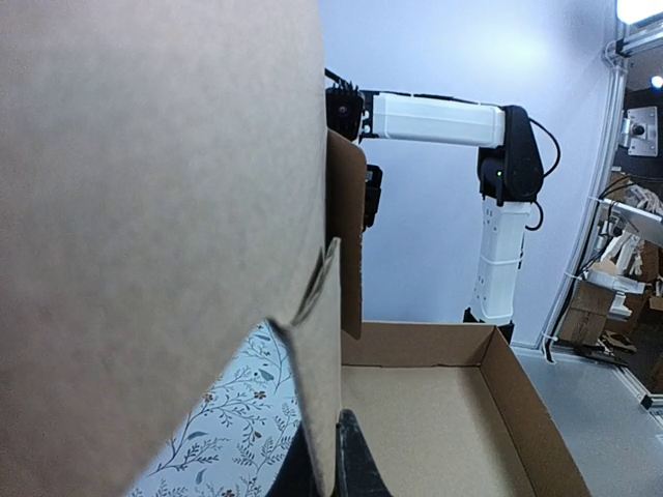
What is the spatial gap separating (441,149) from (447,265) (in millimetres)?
245

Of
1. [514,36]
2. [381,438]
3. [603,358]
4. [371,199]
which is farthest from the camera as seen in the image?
[603,358]

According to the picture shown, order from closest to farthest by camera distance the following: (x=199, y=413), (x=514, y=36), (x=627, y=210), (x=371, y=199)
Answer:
(x=371, y=199) → (x=199, y=413) → (x=514, y=36) → (x=627, y=210)

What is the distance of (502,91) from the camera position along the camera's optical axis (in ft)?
2.02

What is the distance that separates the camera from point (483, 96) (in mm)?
623

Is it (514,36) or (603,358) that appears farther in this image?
(603,358)

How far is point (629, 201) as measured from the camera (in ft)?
2.07

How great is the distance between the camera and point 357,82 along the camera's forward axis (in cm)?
64.2

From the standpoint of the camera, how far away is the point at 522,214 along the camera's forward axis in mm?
440

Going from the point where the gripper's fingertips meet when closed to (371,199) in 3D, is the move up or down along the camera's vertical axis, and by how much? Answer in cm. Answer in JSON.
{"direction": "up", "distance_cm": 9.7}

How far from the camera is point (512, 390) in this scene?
12.78 inches

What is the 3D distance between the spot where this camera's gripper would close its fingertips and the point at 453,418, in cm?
28.7

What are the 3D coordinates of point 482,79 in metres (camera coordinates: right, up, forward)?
(0.309, 0.329, 0.613)

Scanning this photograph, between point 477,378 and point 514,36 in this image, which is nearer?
point 477,378

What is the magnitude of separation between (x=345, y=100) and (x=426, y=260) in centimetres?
50.7

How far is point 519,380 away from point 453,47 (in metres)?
0.61

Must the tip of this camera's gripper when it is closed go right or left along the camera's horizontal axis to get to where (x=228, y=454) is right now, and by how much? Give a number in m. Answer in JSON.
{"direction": "left", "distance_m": 0.118}

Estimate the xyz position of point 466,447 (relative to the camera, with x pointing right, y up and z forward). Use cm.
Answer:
(13.8, -20.4, 29.3)

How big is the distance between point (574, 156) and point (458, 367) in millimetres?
570

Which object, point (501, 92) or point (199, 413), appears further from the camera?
point (501, 92)

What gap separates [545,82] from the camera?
0.60 meters

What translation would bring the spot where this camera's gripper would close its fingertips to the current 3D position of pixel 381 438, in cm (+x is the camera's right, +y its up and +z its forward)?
(4.7, -12.3, 18.8)

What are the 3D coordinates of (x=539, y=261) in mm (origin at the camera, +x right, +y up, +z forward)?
(473, -42, 697)

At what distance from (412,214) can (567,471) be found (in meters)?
0.56

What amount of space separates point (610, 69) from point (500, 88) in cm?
30.8

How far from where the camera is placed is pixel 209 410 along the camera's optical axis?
0.42 meters

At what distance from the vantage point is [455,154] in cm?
67.0
